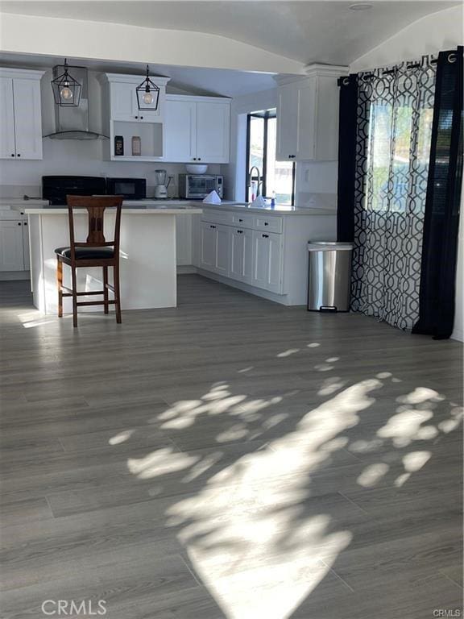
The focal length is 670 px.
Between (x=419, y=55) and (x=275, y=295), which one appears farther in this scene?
(x=275, y=295)

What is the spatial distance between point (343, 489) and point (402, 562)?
0.53 metres

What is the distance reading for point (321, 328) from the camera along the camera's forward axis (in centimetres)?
559

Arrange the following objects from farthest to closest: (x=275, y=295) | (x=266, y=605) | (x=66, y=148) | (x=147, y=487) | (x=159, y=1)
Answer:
(x=66, y=148) > (x=275, y=295) > (x=159, y=1) > (x=147, y=487) > (x=266, y=605)

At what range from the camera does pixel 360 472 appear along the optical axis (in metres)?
2.87

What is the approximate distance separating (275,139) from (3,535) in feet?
22.9

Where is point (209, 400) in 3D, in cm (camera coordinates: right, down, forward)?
(-13, 51, 374)

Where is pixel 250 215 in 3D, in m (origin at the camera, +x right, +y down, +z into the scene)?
(0.20, -0.98, 6.99)

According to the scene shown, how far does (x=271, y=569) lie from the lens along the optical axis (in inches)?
84.5

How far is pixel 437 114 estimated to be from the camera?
5.06 metres

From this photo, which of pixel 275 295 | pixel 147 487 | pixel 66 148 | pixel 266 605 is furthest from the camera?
pixel 66 148

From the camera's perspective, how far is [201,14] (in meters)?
5.47

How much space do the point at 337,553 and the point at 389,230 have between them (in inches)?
159

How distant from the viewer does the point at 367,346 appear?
5012 millimetres

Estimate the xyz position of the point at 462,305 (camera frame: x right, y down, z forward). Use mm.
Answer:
(1800, -28, 5223)

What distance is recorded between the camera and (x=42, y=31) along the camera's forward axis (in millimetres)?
5543

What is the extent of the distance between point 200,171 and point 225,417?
6271 millimetres

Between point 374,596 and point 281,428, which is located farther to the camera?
point 281,428

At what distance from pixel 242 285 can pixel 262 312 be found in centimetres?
125

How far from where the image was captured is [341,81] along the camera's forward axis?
6234 mm

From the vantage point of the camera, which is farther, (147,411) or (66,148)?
(66,148)

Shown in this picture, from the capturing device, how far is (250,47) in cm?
627

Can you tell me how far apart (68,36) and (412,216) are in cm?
325
